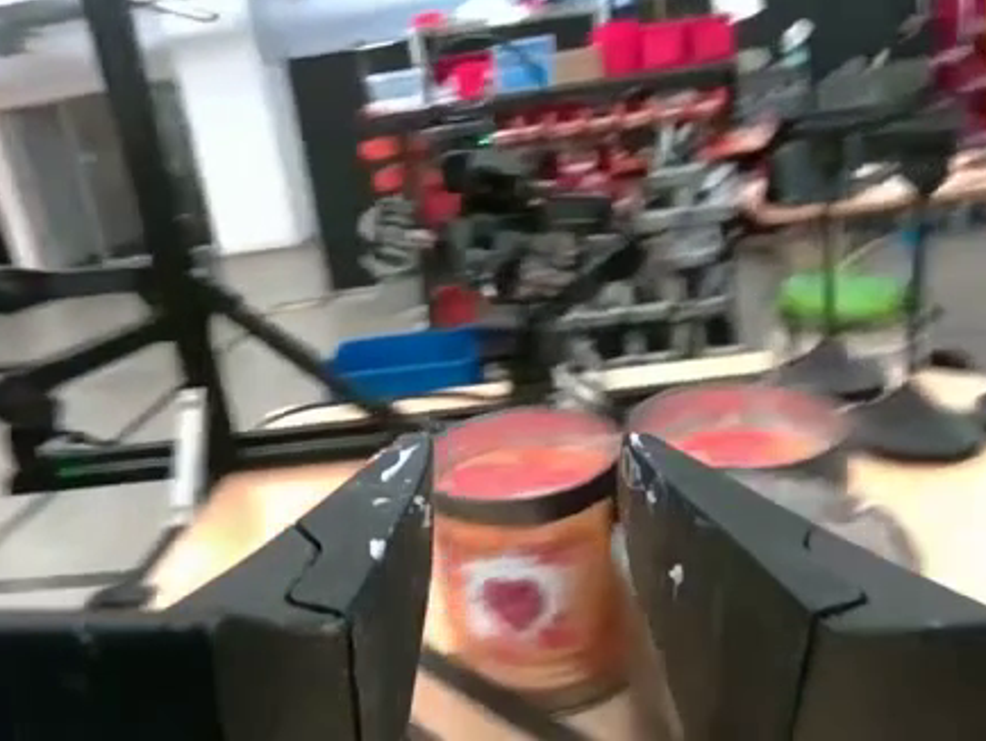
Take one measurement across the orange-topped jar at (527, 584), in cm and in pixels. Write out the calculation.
True size: about 10.8 cm
Edge pixels: (526, 410), (529, 696)
Apparent size = sqrt((529 - 526)^2 + (696 - 410)^2) = 286 px
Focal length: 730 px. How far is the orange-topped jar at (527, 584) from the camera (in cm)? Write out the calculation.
Distance = focal length * true size / apparent size = 730 * 10.8 / 286 = 27.6 cm
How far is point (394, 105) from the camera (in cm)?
281.2
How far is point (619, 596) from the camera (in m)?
0.26
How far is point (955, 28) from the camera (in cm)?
415.0
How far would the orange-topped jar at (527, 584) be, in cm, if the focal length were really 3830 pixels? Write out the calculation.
Distance = focal length * true size / apparent size = 3830 * 10.8 / 286 = 144.6 cm
